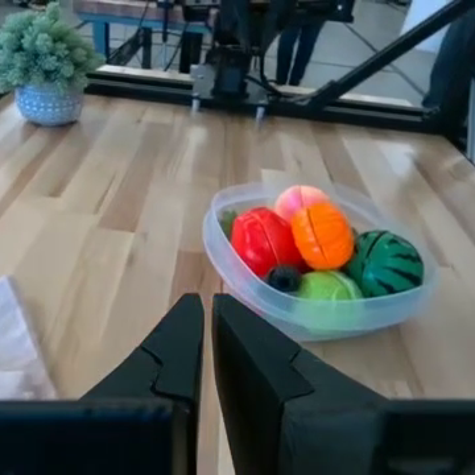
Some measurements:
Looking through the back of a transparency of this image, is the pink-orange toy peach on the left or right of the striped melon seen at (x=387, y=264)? right
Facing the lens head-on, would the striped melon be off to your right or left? left
